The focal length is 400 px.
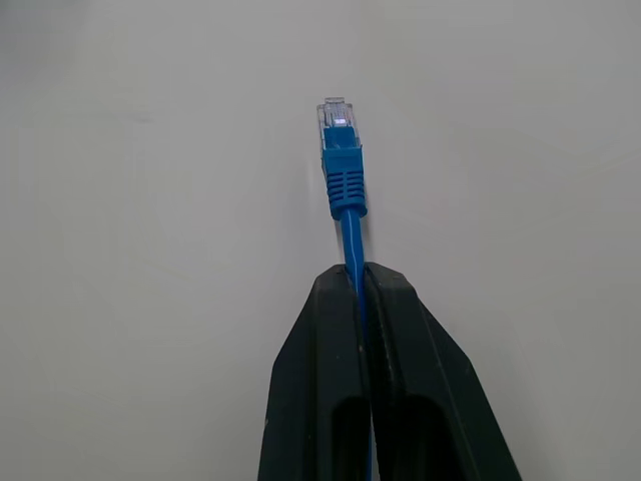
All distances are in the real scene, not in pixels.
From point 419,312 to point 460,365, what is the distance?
0.45 inches

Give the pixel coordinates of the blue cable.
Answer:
(343, 190)

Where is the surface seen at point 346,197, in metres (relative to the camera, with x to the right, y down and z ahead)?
(0.008, -0.012, 0.109)

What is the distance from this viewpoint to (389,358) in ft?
0.215

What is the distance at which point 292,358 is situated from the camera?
68mm

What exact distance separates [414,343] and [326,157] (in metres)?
0.065

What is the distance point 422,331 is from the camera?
0.068 m

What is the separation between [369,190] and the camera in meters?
0.136

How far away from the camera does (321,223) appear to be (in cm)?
12.9

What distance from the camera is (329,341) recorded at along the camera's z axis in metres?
0.067

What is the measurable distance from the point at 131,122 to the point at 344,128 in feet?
0.276

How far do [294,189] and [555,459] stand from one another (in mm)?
105

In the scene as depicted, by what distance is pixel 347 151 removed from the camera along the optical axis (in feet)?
0.382

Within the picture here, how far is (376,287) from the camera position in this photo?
8.1 centimetres

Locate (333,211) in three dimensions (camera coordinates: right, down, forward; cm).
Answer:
(0.5, -0.8, 11.0)
